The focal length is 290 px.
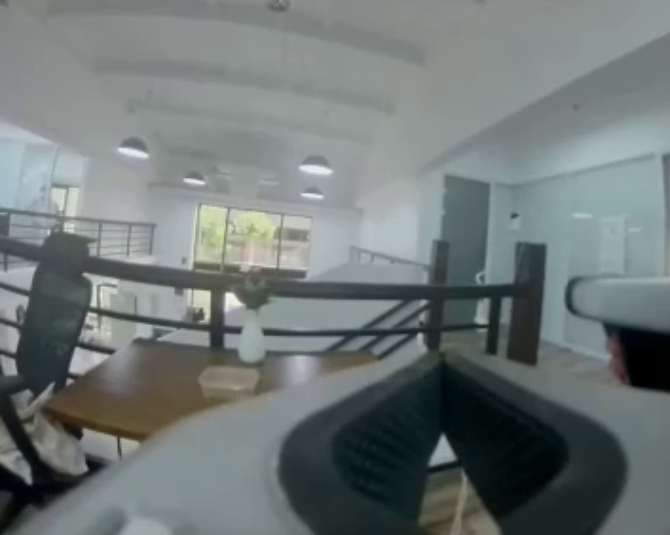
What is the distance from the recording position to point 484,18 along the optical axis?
1.752 metres

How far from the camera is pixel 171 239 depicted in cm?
722.1

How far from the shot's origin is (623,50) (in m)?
0.624

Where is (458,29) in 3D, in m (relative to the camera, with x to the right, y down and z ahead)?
(1.186, -2.601, 2.250)

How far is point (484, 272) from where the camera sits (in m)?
4.241

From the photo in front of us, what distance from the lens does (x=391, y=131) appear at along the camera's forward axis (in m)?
4.591

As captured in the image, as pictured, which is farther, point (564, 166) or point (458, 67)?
point (564, 166)

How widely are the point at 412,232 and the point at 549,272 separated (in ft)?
7.007

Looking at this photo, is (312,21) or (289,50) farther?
(289,50)

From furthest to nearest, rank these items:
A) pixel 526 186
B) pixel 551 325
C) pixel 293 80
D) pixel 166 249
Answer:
1. pixel 166 249
2. pixel 293 80
3. pixel 526 186
4. pixel 551 325

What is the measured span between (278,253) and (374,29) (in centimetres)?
576.4

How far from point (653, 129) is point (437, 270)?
2949mm

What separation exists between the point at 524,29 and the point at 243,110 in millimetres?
5678

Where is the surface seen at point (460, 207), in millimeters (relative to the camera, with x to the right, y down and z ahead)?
(1951, -924, 4150)

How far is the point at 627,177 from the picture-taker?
2.005 m

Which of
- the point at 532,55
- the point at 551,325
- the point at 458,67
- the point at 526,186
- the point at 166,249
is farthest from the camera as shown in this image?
the point at 166,249

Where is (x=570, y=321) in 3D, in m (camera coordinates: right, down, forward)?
(2.965, 0.858, 2.942)

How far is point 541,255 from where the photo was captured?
150.6 centimetres

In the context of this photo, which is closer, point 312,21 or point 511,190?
point 312,21

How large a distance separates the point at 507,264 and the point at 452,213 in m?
1.337

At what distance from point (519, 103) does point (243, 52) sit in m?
4.216

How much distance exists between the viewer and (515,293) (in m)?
1.547

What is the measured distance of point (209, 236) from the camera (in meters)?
7.481
